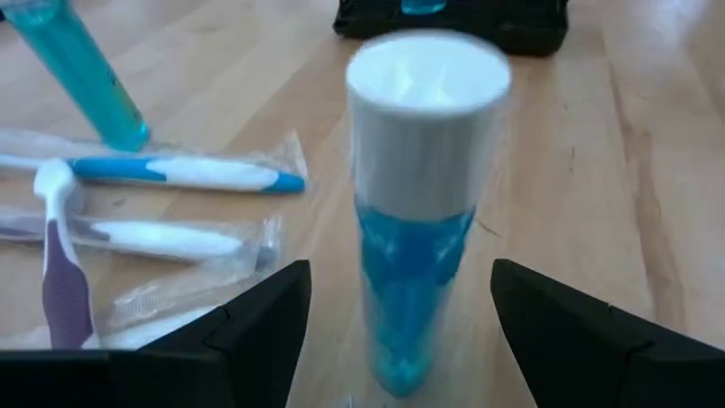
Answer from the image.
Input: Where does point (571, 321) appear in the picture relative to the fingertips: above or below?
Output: below
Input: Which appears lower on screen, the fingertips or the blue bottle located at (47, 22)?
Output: the fingertips
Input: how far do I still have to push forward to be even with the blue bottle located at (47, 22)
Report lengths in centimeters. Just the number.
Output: 6.3
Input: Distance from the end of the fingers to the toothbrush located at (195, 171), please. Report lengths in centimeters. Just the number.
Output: 10.6
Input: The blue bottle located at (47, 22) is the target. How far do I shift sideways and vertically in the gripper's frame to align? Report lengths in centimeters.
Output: left 13.6 and up 7.5
